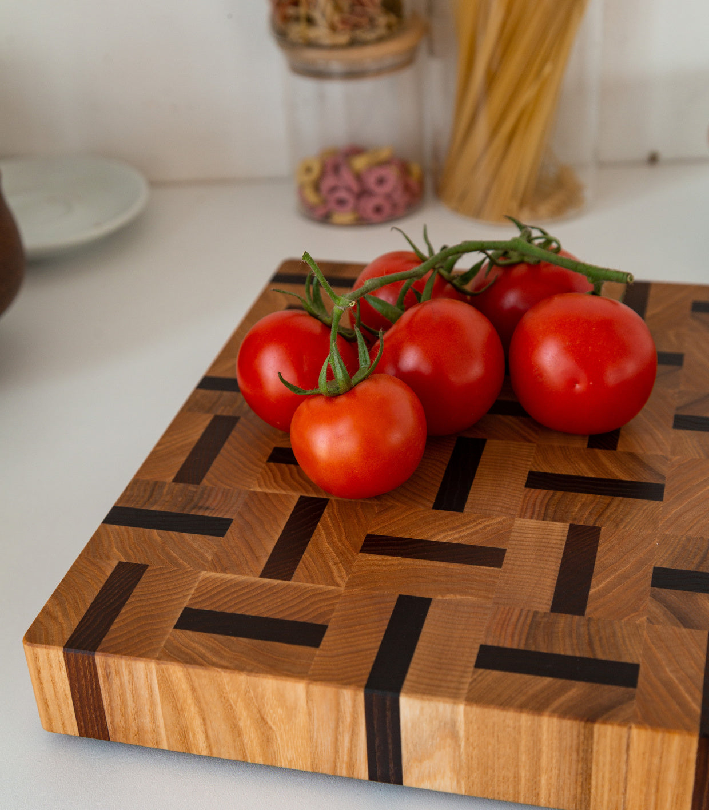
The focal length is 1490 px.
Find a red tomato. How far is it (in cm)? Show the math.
Pixel: (582, 364)
Edge pixels: (510, 348), (654, 378)
Apparent size = sqrt((654 - 510)**2 + (378 - 348)**2) = 147 px
Real size ~ 6.5 cm
Depth = focal length * real size / apparent size = 1490 * 6.5 / 147 = 65.9 cm
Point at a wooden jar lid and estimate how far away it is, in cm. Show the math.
Pixel: (357, 54)
Edge pixels: (289, 66), (422, 38)
Apparent size = sqrt((422 - 289)**2 + (66 - 38)**2) = 136 px
Real size ~ 8.9 cm
Depth = focal length * real size / apparent size = 1490 * 8.9 / 136 = 97.5 cm
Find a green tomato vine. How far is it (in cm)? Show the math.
Pixel: (438, 266)
Edge pixels: (278, 375), (628, 273)
Apparent size = sqrt((628 - 278)**2 + (375 - 273)**2) = 365 px
Real size ~ 16.4 cm
Depth = focal length * real size / apparent size = 1490 * 16.4 / 365 = 66.9 cm
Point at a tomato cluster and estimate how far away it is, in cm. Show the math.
Pixel: (443, 368)
Edge pixels: (246, 400), (648, 332)
Apparent size = sqrt((648 - 246)**2 + (400 - 332)**2) = 408 px
Real size ~ 17.9 cm
Depth = focal length * real size / apparent size = 1490 * 17.9 / 408 = 65.4 cm
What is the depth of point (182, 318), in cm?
94.1
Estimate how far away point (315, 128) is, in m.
1.03
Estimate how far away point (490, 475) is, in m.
0.66
